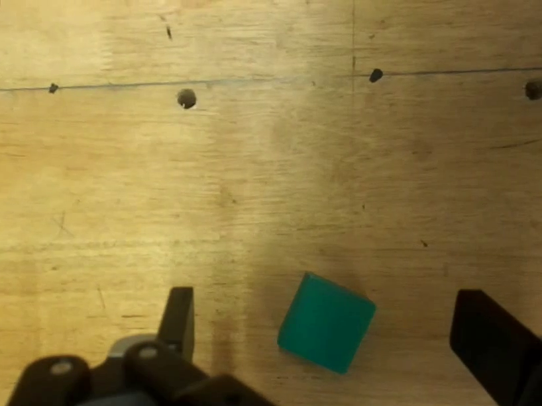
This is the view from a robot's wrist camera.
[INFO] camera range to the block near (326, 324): 21 centimeters
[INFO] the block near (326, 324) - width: 3 centimeters
